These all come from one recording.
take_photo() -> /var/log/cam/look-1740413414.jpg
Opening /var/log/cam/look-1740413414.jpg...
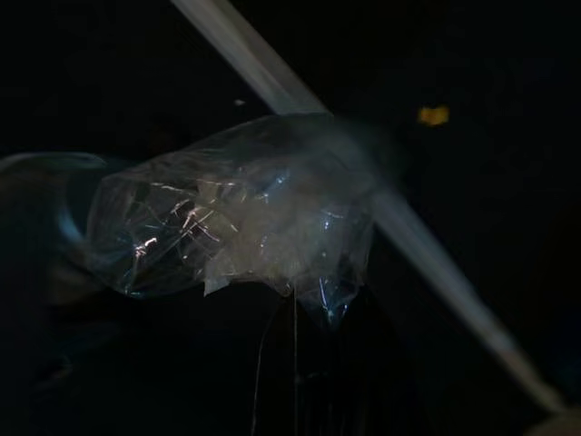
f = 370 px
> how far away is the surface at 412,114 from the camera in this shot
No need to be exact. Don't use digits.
Sixty-three centimetres
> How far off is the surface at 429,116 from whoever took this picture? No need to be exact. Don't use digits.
Sixty-three centimetres
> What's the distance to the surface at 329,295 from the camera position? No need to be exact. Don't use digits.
Eight centimetres
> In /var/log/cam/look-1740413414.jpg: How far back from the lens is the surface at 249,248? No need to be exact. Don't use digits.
Ten centimetres
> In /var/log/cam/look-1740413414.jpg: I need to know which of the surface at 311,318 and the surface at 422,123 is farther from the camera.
The surface at 422,123
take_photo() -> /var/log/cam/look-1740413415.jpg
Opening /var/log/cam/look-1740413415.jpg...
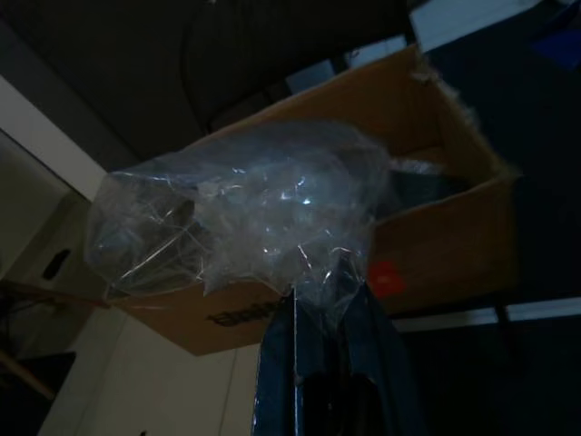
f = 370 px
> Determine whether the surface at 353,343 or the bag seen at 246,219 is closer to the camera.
The surface at 353,343
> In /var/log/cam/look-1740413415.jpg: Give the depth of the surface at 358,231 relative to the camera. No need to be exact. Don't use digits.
Ten centimetres
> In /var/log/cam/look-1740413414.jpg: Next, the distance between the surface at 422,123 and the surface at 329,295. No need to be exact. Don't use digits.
Sixty-one centimetres
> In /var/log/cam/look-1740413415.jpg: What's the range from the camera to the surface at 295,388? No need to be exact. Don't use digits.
Seven centimetres
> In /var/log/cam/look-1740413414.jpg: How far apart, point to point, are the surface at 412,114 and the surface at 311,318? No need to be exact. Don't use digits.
Sixty-one centimetres
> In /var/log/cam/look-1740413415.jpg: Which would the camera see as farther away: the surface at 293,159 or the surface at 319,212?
The surface at 293,159
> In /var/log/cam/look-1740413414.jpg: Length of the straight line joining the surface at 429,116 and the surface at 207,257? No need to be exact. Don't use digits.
Sixty-one centimetres
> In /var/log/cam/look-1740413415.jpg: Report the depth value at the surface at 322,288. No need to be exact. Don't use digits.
Nine centimetres
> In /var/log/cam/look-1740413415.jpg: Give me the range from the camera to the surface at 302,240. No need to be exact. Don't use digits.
Ten centimetres
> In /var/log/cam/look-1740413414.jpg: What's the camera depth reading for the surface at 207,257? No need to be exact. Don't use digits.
Ten centimetres
